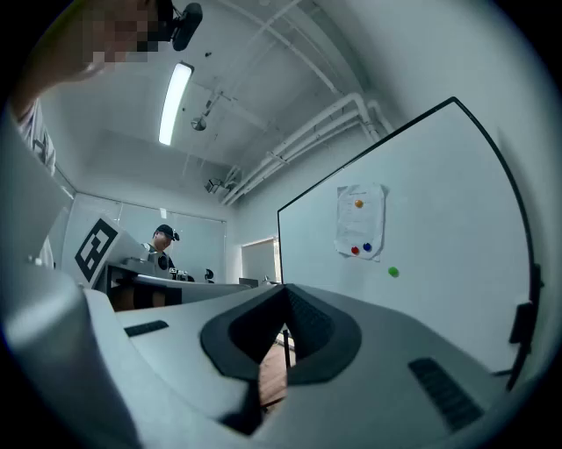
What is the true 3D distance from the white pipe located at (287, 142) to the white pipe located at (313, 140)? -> 0.349 metres
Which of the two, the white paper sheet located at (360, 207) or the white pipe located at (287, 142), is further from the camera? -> the white pipe
